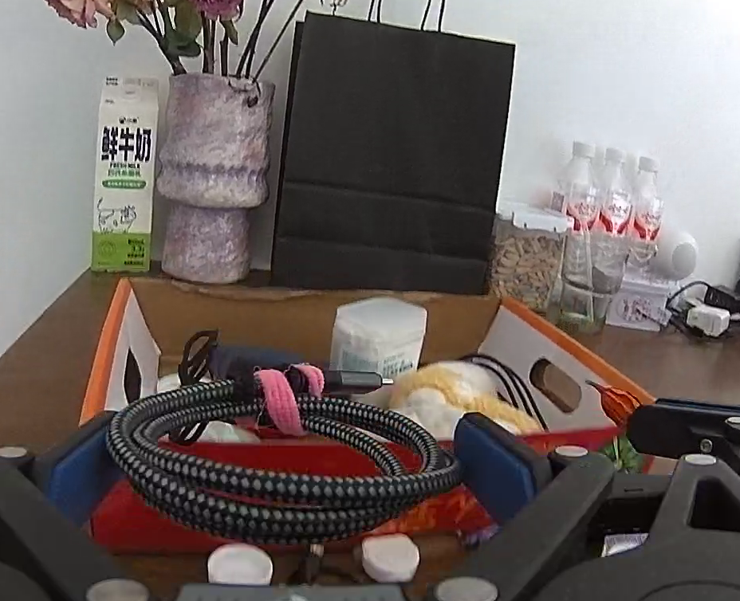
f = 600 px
<question>Which one is closer to the lens, the spot at pixel column 554, row 56 or the spot at pixel column 199, row 311, in this image?
[A] the spot at pixel column 554, row 56 [B] the spot at pixel column 199, row 311</question>
<answer>[B]</answer>
<question>Along the viewing direction, how far away is the spot at pixel column 531, row 424?
[A] 57 cm [B] 93 cm [C] 35 cm [D] 151 cm</question>
<answer>[C]</answer>
<question>The spot at pixel column 344, row 102 and the spot at pixel column 177, row 480: which of them is farther from the lens?
[A] the spot at pixel column 177, row 480 [B] the spot at pixel column 344, row 102</question>
<answer>[B]</answer>
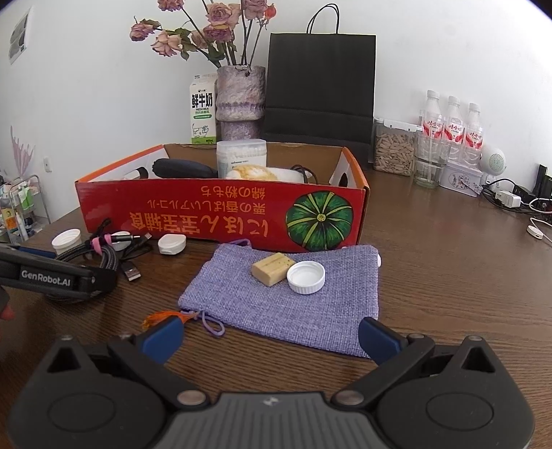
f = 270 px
<question>Which one is closer to the lens, the spot at pixel column 196, row 183 or the spot at pixel column 241, row 370, in this image?
[A] the spot at pixel column 241, row 370 [B] the spot at pixel column 196, row 183</question>
<answer>[A]</answer>
<question>Along the viewing direction, how far away is the spot at pixel column 139, row 174?
[A] 19 cm [B] 39 cm</question>
<answer>[B]</answer>
<question>The spot at pixel column 81, row 161 and the spot at pixel column 157, row 374: which of them is farther from the lens?
[A] the spot at pixel column 81, row 161 [B] the spot at pixel column 157, row 374</question>
<answer>[A]</answer>
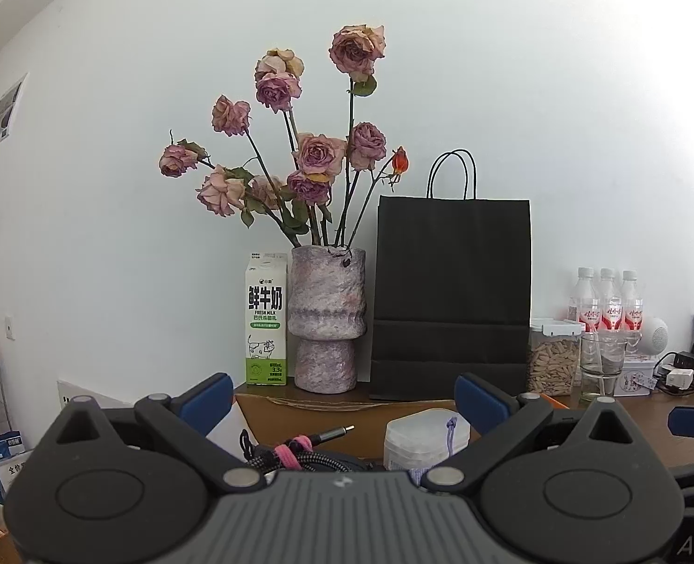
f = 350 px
<question>Which one is closer to the lens, the spot at pixel column 472, row 151 or the spot at pixel column 130, row 144, in this image?
[A] the spot at pixel column 130, row 144 [B] the spot at pixel column 472, row 151</question>
<answer>[B]</answer>
<question>Along the viewing direction, how far away is the spot at pixel column 347, row 125?
[A] 97 cm [B] 67 cm [C] 47 cm</question>
<answer>[B]</answer>
<question>The spot at pixel column 179, row 142 and the spot at pixel column 261, row 111: which of them is farther from the lens?
[A] the spot at pixel column 261, row 111 [B] the spot at pixel column 179, row 142</question>
<answer>[A]</answer>
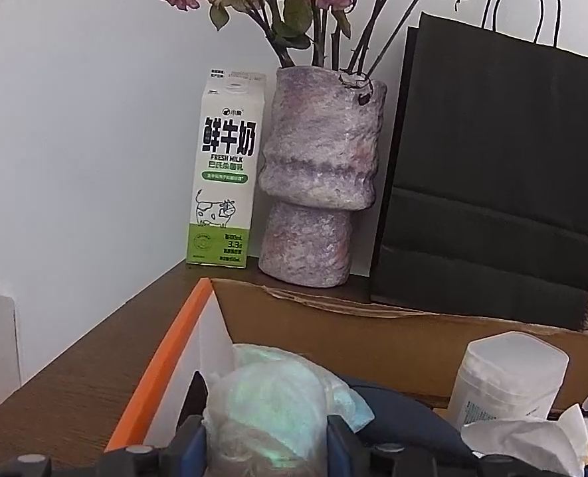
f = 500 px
<question>Which one is closer to the lens, the spot at pixel column 373, row 361 or the spot at pixel column 224, row 172, in this image?
[A] the spot at pixel column 224, row 172 [B] the spot at pixel column 373, row 361</question>
<answer>[B]</answer>
<question>Along the viewing direction, how far away is the spot at pixel column 389, row 202?
[A] 53 cm [B] 88 cm [C] 144 cm</question>
<answer>[A]</answer>
<question>The spot at pixel column 571, row 107 and the spot at pixel column 585, row 40: which of them is farther from the lens?
[A] the spot at pixel column 571, row 107 [B] the spot at pixel column 585, row 40</question>
<answer>[B]</answer>
